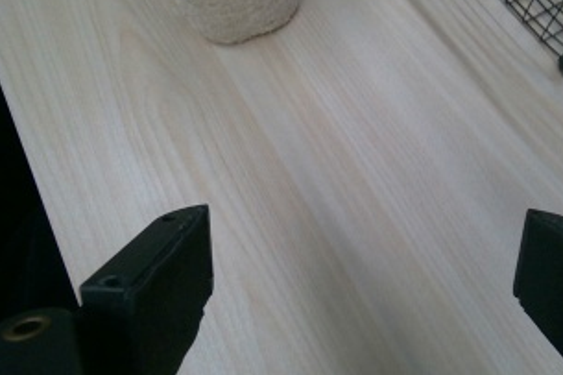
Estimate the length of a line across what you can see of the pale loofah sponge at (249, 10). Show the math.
Physical size ≈ 5.3 cm
Endpoints: (187, 10), (296, 10)
Size in the image = 296 − 187 = 109 px
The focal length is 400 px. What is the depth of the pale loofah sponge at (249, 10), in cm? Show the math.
Distance from the camera = focal length × physical size ÷ size in the image = 400 × 5.3 ÷ 109 = 19.4 cm
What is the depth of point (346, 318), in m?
0.163
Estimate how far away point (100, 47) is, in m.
0.211
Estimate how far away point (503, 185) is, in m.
0.174
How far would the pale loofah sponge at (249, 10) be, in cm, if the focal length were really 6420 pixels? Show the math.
Distance from the camera = focal length × physical size ÷ size in the image = 6420 × 5.3 ÷ 109 = 312.2 cm
